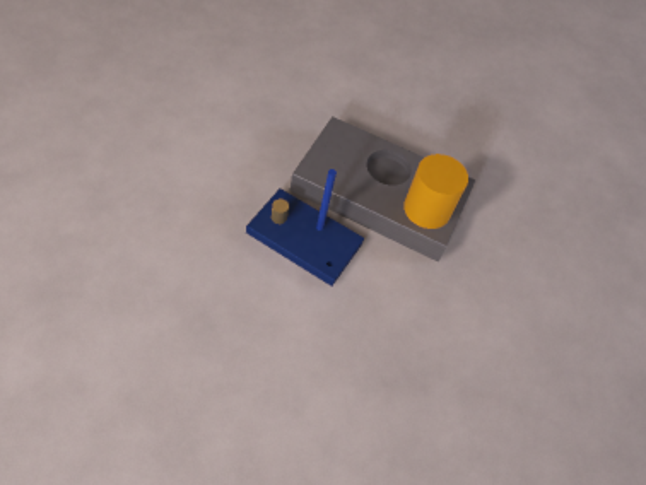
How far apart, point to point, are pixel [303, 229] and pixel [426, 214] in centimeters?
8.1

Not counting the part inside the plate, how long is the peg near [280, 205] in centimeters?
1.4

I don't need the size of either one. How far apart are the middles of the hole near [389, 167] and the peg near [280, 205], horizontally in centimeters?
8.6

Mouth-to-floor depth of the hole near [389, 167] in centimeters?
1.0

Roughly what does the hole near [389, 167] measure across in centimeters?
3.2

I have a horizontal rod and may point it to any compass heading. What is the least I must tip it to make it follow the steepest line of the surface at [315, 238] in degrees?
1

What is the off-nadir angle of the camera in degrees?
33

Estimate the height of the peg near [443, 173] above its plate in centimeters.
3.9

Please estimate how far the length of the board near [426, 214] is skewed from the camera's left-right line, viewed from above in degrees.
26

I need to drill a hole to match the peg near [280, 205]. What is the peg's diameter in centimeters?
1.1

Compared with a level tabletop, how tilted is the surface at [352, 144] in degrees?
0

